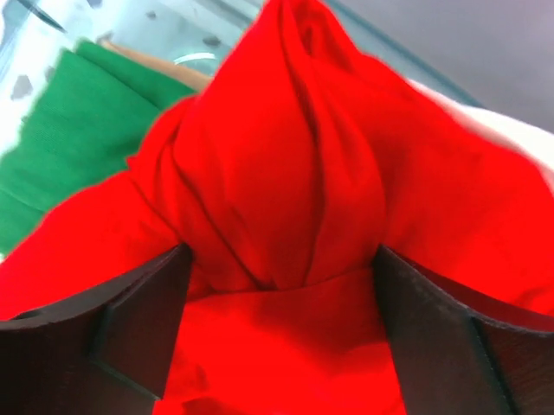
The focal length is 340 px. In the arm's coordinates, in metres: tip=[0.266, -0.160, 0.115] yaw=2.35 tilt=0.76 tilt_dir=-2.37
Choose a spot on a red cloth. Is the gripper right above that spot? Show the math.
Red cloth: at (310, 159)
Going straight down, the gripper lands at: (280, 253)
Error right in the picture ≈ 0.011 m
Error up in the picture ≈ 0.040 m
Picture right, in the arm's axes = (cos(yaw), sin(yaw)) = (cos(2.35), sin(2.35)) = (-0.703, 0.711)
Picture up, in the arm's axes = (-sin(yaw), cos(yaw)) = (-0.711, -0.703)
Move = error right × picture right + error up × picture up = 0.011 × (-0.703, 0.711) + 0.040 × (-0.711, -0.703) = (-0.036, -0.020) m
Goal = tip + move = (0.266, -0.160) + (-0.036, -0.020) = (0.230, -0.180) m
Length of the move = √((-0.036)² + (-0.020)²) = 0.041 m
Lined up (within 0.02 m)? 0.041 ≥ 0.02, so no
